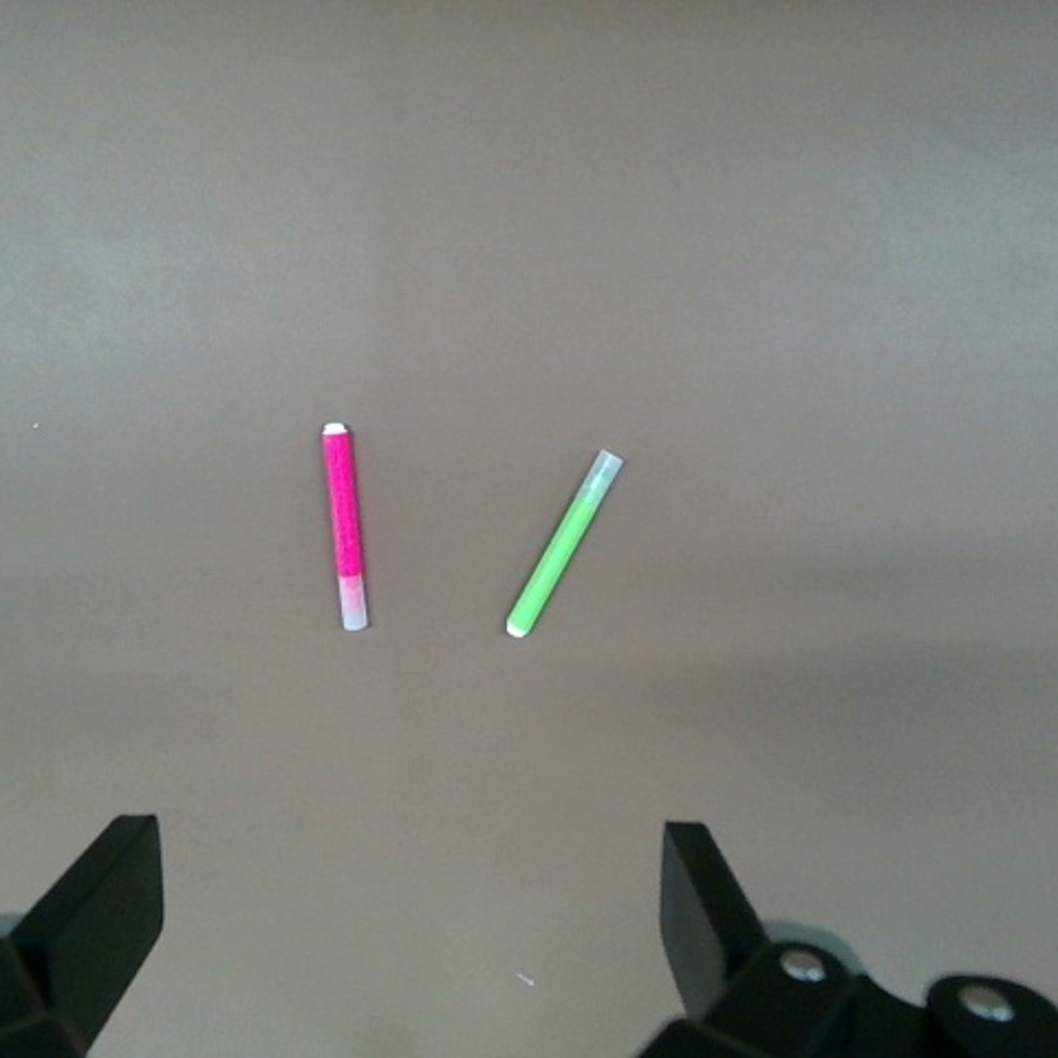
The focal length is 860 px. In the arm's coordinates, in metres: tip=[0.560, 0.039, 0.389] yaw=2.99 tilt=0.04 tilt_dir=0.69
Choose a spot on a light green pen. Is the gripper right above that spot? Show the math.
Light green pen: pixel (587, 501)
Where the gripper would land: (470, 536)
Gap right in the image ≈ 0.074 m
Gap up in the image ≈ 0.023 m
Image right, in the arm's axes = (cos(yaw), sin(yaw)) = (cos(2.99), sin(2.99)) = (-0.989, 0.151)
Image up, in the arm's axes = (-sin(yaw), cos(yaw)) = (-0.151, -0.989)
Move = gap right · image right + gap up · image up = 0.074 · (-0.989, 0.151) + 0.023 · (-0.151, -0.989) = (-0.077, -0.012) m
Target = tip + move = (0.560, 0.039) + (-0.077, -0.012) = (0.483, 0.027) m
Length of the move = √((-0.077)² + (-0.012)²) = 0.078 m
Lined up (within 0.02 m)? 0.078 ≥ 0.02, so no
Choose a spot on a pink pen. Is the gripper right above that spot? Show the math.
Pink pen: pixel (336, 435)
Where the gripper would land: (470, 536)
Gap right in the image ≈ -0.082 m
Gap up in the image ≈ 0.066 m
Image right, in the arm's axes = (cos(yaw), sin(yaw)) = (cos(2.99), sin(2.99)) = (-0.989, 0.151)
Image up, in the arm's axes = (-sin(yaw), cos(yaw)) = (-0.151, -0.989)
Move = gap right · image right + gap up · image up = -0.082 · (-0.989, 0.151) + 0.066 · (-0.151, -0.989) = (0.071, -0.078) m
Target = tip + move = (0.560, 0.039) + (0.071, -0.078) = (0.631, -0.039) m
Length of the move = √(0.071² + (-0.078)²) = 0.105 m
Lined up (within 0.02 m)? 0.105 ≥ 0.02, so no
